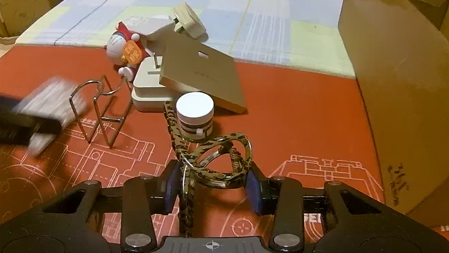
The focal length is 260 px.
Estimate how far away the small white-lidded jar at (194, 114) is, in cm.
22.3
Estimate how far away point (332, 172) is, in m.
0.194
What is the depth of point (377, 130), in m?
0.206
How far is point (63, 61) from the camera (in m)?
0.324
